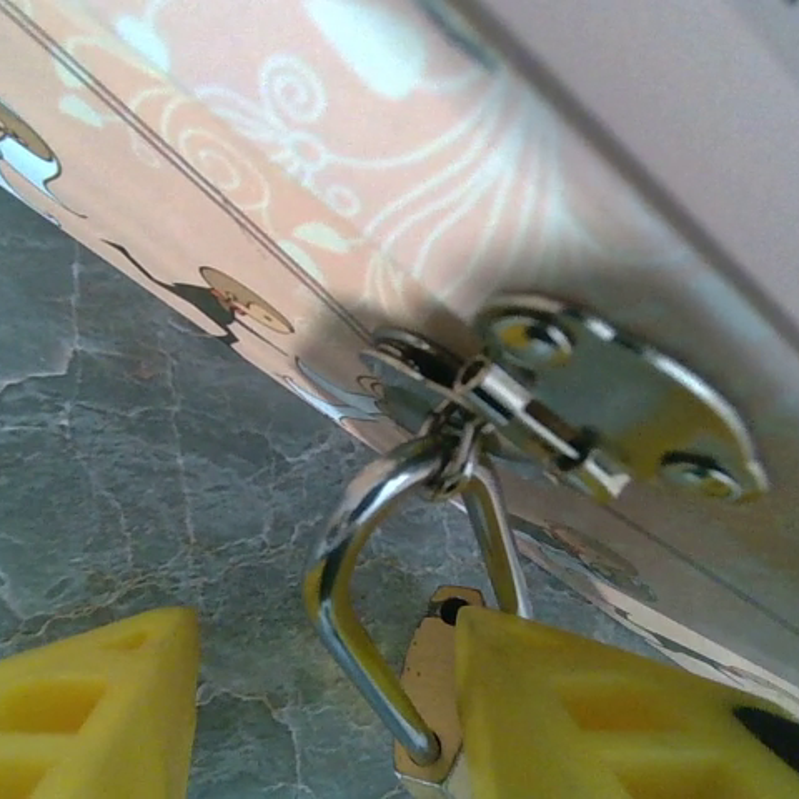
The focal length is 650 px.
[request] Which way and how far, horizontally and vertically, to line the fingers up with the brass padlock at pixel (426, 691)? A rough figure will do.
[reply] 15 mm right; 13 mm down.
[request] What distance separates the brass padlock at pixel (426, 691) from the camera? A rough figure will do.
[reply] 100 mm.
